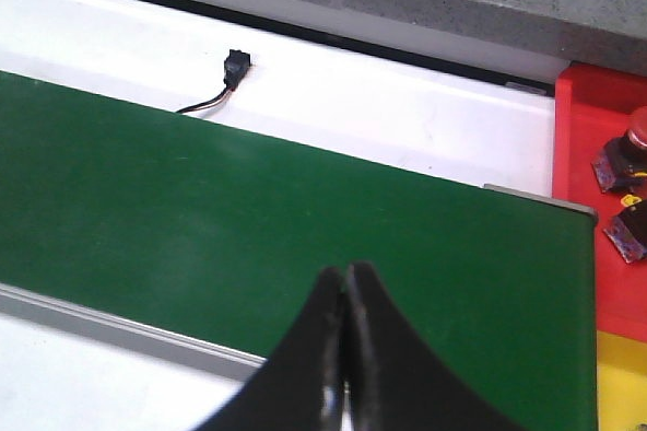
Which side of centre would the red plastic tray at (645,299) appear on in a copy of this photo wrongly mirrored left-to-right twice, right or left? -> Right
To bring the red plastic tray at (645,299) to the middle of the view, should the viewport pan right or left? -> Right
